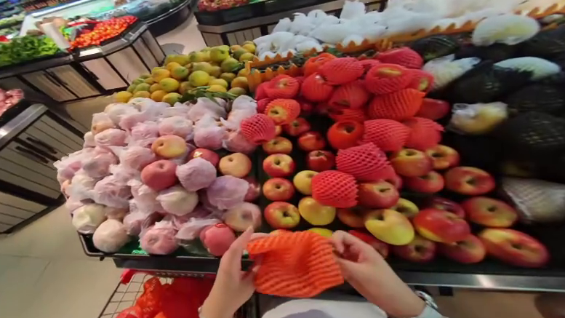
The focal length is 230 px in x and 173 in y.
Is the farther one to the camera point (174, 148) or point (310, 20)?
point (310, 20)

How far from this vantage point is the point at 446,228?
446 millimetres

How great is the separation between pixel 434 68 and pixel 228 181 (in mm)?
565

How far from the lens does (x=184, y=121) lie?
23.39 inches

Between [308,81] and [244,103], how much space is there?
182mm

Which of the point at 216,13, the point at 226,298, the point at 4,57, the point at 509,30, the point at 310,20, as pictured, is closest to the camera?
the point at 226,298

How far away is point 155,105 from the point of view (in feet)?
2.288

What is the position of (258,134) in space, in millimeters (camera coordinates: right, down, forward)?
(-59, -78, 534)

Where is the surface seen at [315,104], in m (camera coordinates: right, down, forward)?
(0.085, -0.203, 0.656)

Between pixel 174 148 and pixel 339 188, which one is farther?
pixel 174 148

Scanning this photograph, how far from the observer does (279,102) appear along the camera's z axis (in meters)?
0.565

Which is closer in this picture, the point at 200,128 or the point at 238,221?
the point at 238,221

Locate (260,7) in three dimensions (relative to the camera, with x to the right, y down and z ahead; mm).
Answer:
(-203, -1924, 2009)

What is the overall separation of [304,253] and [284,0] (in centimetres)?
265.7

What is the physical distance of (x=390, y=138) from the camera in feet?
1.629

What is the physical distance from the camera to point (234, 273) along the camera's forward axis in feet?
1.014

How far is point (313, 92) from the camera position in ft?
1.959

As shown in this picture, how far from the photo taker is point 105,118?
65.5 cm

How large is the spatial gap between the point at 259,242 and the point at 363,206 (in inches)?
9.23

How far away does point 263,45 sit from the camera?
969mm

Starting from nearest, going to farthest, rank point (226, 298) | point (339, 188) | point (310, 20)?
point (226, 298)
point (339, 188)
point (310, 20)

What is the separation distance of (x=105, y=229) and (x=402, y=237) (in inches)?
24.16

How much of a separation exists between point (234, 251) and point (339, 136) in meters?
0.378
